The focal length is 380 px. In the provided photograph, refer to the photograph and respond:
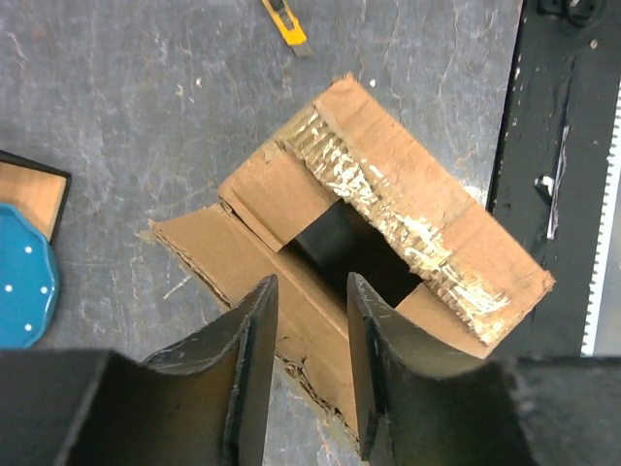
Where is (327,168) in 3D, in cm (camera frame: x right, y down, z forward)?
(0.6, -3.6, 20.8)

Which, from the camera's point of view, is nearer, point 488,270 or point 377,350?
point 377,350

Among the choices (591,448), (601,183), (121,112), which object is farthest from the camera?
(121,112)

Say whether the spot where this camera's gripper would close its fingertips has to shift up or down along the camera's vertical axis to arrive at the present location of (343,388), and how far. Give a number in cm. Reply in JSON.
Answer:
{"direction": "down", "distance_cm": 5.1}

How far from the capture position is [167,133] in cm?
44.4

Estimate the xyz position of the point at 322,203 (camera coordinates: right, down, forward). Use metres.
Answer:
(0.004, -0.018, 0.217)

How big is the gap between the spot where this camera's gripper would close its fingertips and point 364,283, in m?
0.02

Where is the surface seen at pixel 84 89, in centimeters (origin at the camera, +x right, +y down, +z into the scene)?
(-27.8, -17.4, 45.3)

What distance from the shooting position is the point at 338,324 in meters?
0.21

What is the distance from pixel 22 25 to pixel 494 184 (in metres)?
0.60

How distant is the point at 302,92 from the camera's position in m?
0.44

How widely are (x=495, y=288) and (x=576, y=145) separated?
31.6 centimetres

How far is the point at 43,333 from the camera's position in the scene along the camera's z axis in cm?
40.5

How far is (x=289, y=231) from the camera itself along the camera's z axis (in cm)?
21.7

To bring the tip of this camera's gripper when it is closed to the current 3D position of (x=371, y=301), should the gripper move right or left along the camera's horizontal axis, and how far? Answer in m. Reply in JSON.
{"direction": "right", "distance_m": 0.018}

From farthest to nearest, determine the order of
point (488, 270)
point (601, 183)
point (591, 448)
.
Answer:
point (601, 183) → point (488, 270) → point (591, 448)

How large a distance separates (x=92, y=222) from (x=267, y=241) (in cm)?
32.4

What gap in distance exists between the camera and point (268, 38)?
446 millimetres

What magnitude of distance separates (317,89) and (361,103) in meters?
0.25

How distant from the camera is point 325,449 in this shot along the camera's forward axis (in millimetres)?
410

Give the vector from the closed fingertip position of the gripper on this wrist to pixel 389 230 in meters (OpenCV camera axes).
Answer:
(0.041, -0.021, 0.056)

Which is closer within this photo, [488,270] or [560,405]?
[560,405]

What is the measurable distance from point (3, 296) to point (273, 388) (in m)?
0.31

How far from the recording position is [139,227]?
0.44 meters

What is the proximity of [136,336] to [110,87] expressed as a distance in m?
0.29

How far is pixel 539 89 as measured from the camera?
0.42m

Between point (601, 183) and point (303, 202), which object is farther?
point (601, 183)
